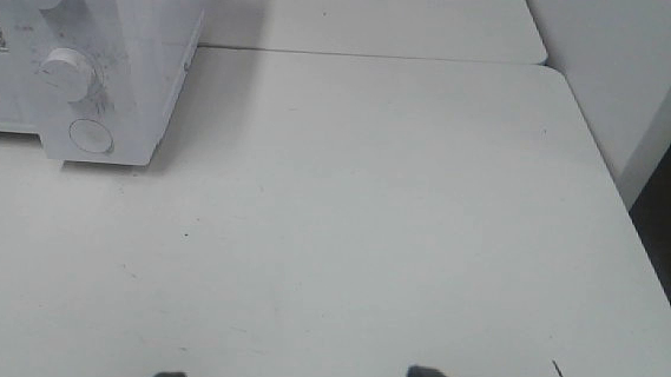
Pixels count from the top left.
Question: Would the NumPy slice img[:, :img.shape[1] // 2] include the round white button at pixel (x=87, y=133)?
Answer: Yes.

Question: If y coordinates were measured upward from the bottom edge of the photo, which of the small round white timer knob at pixel (x=66, y=70) or the round white button at pixel (x=87, y=133) would have the smaller y?
Answer: The round white button.

